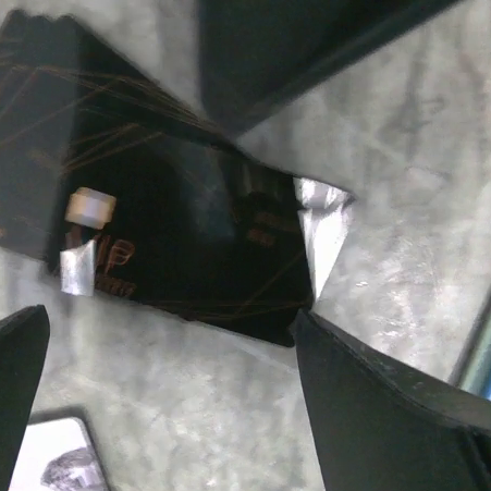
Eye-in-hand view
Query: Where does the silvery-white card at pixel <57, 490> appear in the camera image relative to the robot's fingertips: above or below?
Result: below
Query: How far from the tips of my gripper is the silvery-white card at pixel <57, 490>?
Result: approximately 0.08 m
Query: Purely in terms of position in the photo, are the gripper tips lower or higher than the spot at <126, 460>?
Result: higher
